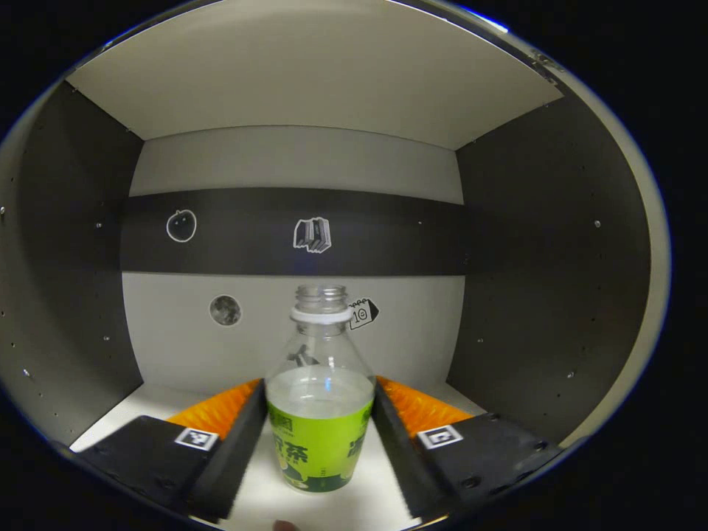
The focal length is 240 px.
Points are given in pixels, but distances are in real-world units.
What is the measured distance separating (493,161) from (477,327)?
0.877ft

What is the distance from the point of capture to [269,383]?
0.367ft

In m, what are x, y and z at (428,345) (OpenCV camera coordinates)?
(0.118, 0.136, 0.330)

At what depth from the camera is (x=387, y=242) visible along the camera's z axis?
0.997 ft

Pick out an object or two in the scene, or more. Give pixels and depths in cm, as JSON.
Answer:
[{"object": "cabinet shelf", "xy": [155, 402], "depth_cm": 19.4}]

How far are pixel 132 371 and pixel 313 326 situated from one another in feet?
1.100

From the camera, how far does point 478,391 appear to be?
266 mm

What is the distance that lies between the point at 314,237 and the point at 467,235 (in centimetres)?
23.5

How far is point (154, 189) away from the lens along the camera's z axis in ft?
0.705

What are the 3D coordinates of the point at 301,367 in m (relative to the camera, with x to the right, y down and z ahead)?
(-0.026, 0.060, 0.110)

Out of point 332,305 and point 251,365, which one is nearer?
point 332,305

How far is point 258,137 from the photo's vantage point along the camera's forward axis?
25.5 centimetres

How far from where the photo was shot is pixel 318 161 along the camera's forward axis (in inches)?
10.95

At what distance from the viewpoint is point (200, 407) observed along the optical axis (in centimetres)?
8.4

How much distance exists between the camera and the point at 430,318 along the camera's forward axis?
32.8 centimetres

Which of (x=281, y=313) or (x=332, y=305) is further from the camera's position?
(x=281, y=313)

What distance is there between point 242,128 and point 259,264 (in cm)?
22.0

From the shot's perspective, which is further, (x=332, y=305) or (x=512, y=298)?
(x=512, y=298)
